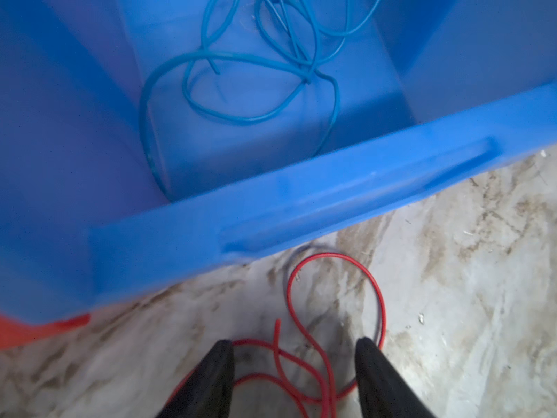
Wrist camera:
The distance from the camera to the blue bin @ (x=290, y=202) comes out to 5.3 cm.
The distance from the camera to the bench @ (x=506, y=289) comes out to 10.3 cm.
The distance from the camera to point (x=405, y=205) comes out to 11.0 cm.
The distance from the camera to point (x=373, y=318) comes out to 10.0 cm.
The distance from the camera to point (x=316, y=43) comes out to 12.2 cm.
